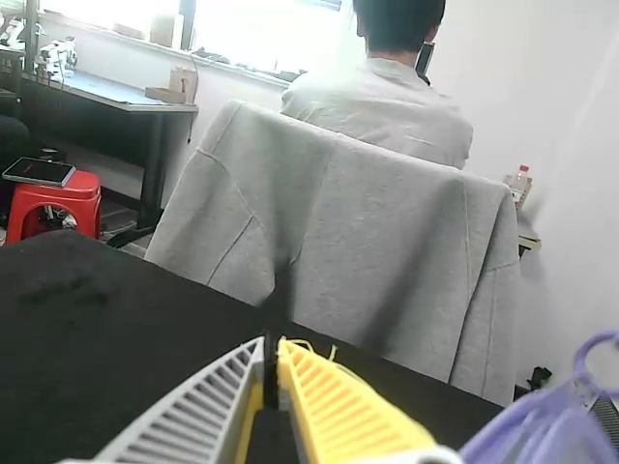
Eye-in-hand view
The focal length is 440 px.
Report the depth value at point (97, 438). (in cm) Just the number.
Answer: 33.6
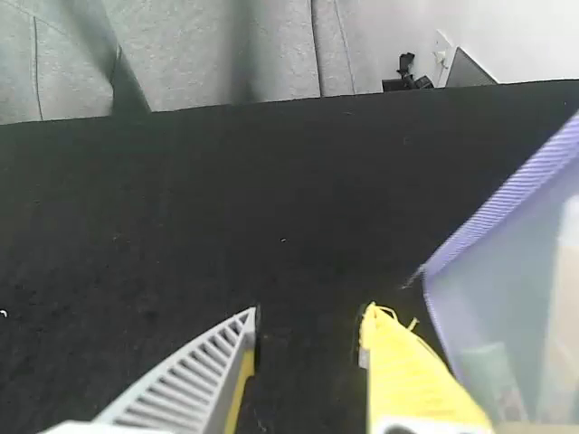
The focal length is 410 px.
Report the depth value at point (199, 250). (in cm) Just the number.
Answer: 31.7
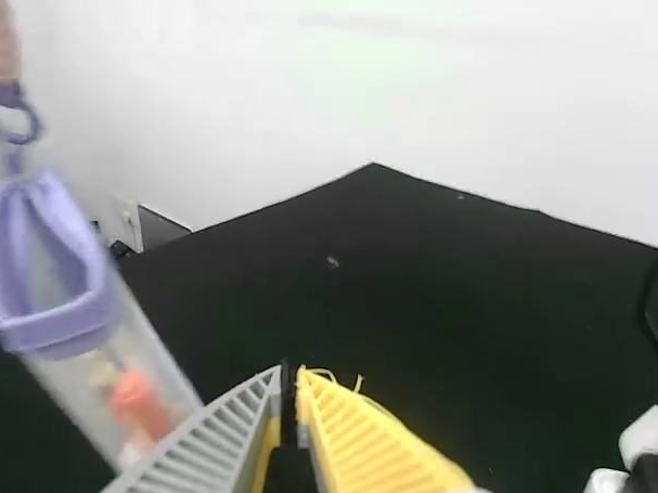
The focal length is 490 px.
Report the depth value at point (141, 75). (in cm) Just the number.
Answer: 140.3
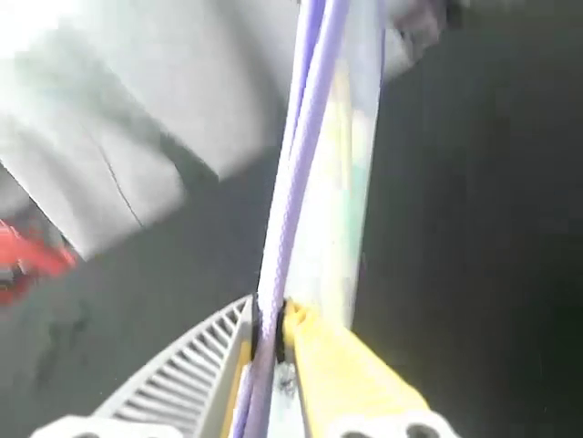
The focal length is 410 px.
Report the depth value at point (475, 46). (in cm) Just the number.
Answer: 49.6
